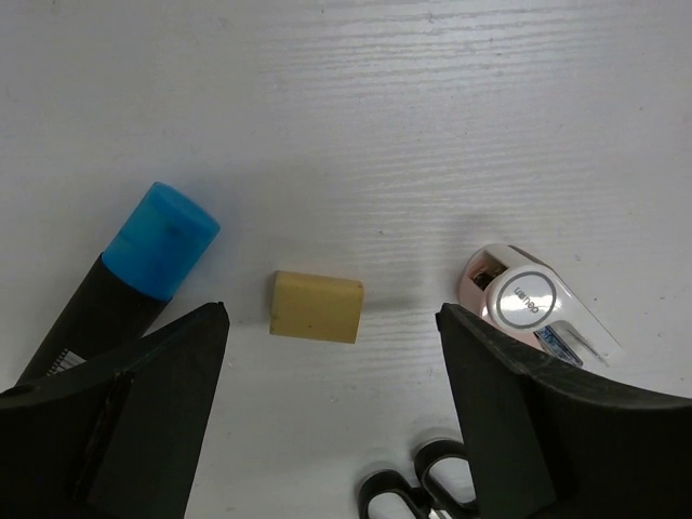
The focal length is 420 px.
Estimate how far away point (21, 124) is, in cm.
13.7
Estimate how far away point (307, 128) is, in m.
0.145
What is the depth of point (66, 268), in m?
0.152
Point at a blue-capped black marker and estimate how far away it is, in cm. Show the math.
Position in the image: (133, 280)
Opposite edges: (86, 278), (151, 325)
Span in the image = sqrt((151 - 86)^2 + (325 - 278)^2) = 80 px
Actual span: about 2.6 cm
Depth = focal length * actual span / span in the image = 420 * 2.6 / 80 = 13.7 cm
